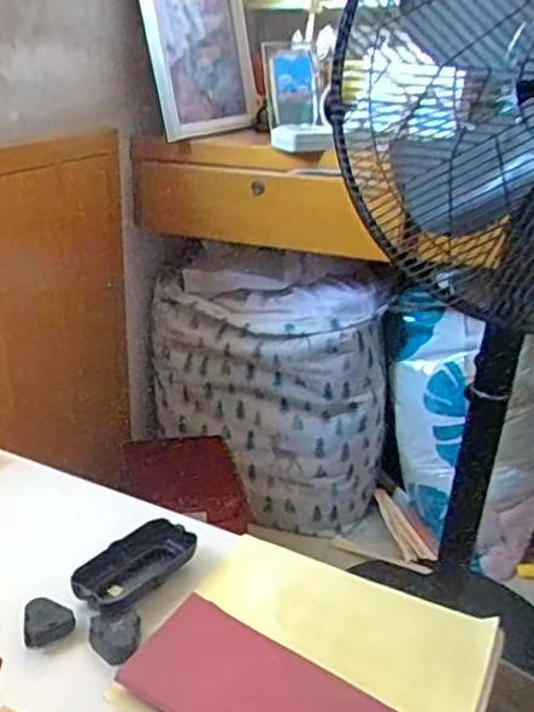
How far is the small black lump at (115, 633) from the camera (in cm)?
52.8
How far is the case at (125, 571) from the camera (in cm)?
58.9
